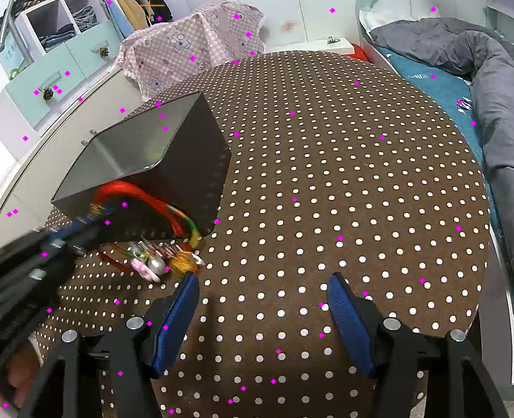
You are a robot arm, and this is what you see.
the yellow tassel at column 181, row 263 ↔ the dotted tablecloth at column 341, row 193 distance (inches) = 5
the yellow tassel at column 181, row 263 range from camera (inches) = 6
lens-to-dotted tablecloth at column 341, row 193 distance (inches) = 6
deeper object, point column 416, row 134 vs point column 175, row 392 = point column 416, row 134
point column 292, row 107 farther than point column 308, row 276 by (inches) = 4
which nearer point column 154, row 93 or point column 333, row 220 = point column 333, row 220
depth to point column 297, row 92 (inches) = 10
